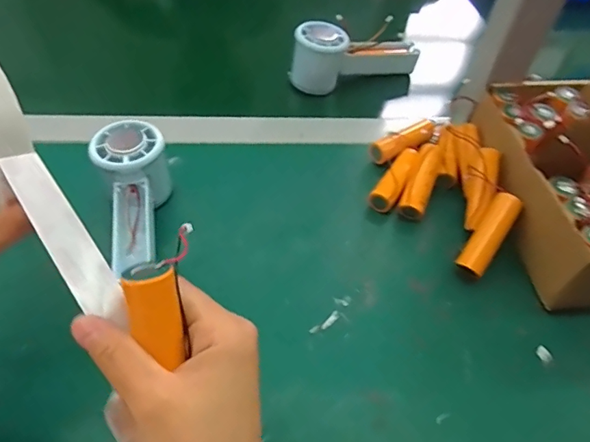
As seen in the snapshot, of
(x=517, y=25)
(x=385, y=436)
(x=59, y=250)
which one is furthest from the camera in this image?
(x=517, y=25)

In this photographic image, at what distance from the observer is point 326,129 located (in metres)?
0.499

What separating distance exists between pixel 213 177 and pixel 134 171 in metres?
0.086

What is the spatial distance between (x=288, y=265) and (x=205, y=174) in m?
0.122

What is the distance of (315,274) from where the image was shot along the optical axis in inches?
14.98

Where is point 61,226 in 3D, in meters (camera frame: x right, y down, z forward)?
(-0.115, 0.003, 0.231)

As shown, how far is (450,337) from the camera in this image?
1.167 ft

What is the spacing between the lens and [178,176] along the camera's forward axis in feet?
1.430

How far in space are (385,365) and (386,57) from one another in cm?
35.8

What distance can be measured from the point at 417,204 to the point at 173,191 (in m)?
0.214

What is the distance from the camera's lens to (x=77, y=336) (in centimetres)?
19.9

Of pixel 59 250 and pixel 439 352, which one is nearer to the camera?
pixel 59 250

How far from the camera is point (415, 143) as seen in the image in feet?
1.467

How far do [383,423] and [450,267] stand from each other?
5.69 inches

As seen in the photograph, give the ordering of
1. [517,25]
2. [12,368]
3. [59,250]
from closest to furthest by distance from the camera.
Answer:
[59,250] < [12,368] < [517,25]

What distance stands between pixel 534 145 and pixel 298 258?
0.217 metres

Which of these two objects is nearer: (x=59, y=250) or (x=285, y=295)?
(x=59, y=250)

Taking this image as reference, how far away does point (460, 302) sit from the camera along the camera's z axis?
375 mm

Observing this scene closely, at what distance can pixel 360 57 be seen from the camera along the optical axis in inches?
20.72

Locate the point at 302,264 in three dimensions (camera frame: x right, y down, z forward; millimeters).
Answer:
(6, 36, 389)

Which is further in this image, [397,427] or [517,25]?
[517,25]

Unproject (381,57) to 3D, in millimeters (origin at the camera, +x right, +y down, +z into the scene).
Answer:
(98, -186, 534)

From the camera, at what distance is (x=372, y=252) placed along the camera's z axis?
39.7cm
